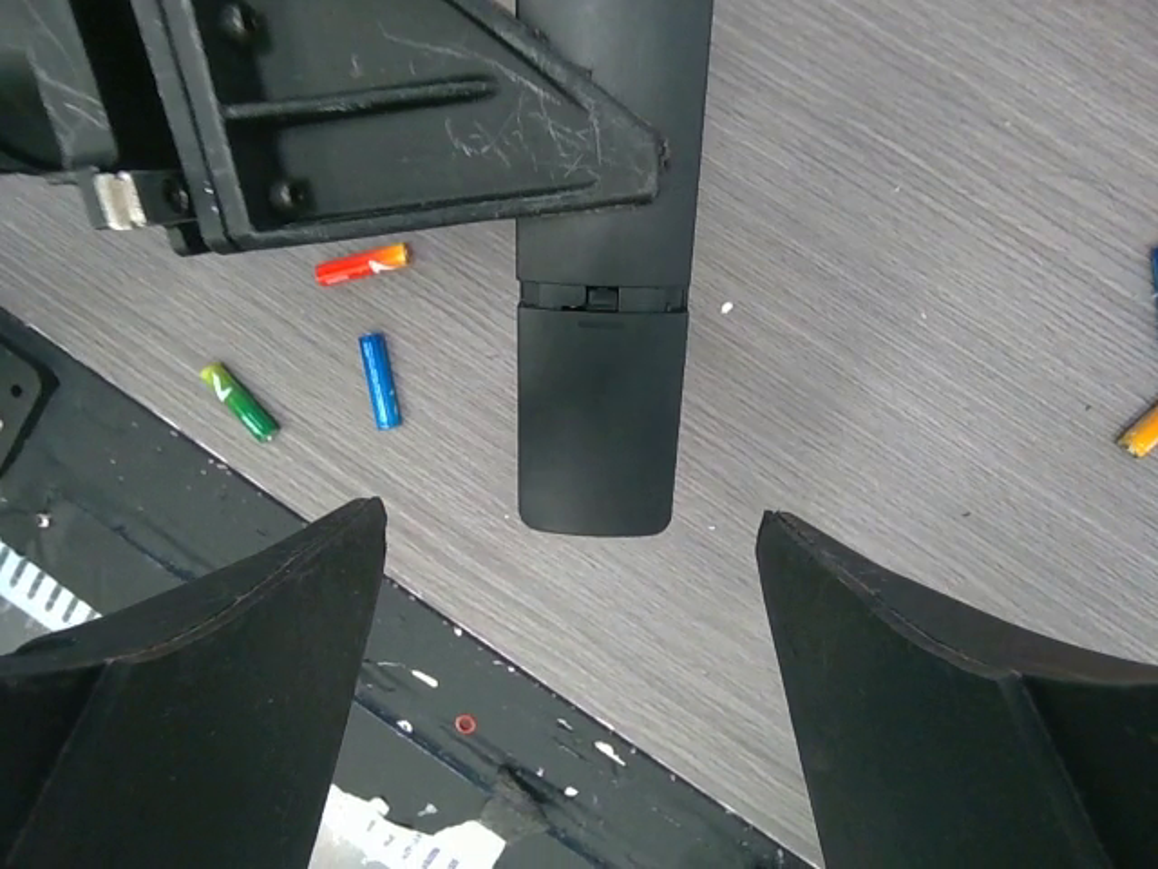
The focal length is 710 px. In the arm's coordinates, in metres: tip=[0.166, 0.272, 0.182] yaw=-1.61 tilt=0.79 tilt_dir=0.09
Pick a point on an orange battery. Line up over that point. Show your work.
Orange battery: at (391, 257)
Spot straight below the gripper: (580, 502)
Offset right in the picture: about -0.101 m
Offset up in the picture: about 0.079 m
Picture right, in the arm's axes = (cos(yaw), sin(yaw)) = (cos(-1.61), sin(-1.61)) = (-0.039, -0.999)
Picture up, in the arm's axes = (-sin(yaw), cos(yaw)) = (0.999, -0.039)
Move = offset right * picture right + offset up * picture up = -0.101 * (-0.039, -0.999) + 0.079 * (0.999, -0.039) = (0.083, 0.098) m
Goal = tip + move = (0.166, 0.272) + (0.083, 0.098) = (0.249, 0.370) m
Distance to move = sqrt(0.083^2 + 0.098^2) = 0.128 m
Already lined up (within 0.02 m)? 0.128 >= 0.02, so no
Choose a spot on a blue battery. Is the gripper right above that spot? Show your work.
Blue battery: at (375, 357)
Spot straight below the gripper: (580, 502)
Offset right in the picture: about -0.110 m
Offset up in the picture: about 0.036 m
Picture right, in the arm's axes = (cos(yaw), sin(yaw)) = (cos(-1.61), sin(-1.61)) = (-0.039, -0.999)
Picture up, in the arm's axes = (-sin(yaw), cos(yaw)) = (0.999, -0.039)
Move = offset right * picture right + offset up * picture up = -0.110 * (-0.039, -0.999) + 0.036 * (0.999, -0.039) = (0.040, 0.108) m
Goal = tip + move = (0.166, 0.272) + (0.040, 0.108) = (0.206, 0.380) m
Distance to move = sqrt(0.040^2 + 0.108^2) = 0.115 m
Lined up (within 0.02 m)? 0.115 >= 0.02, so no
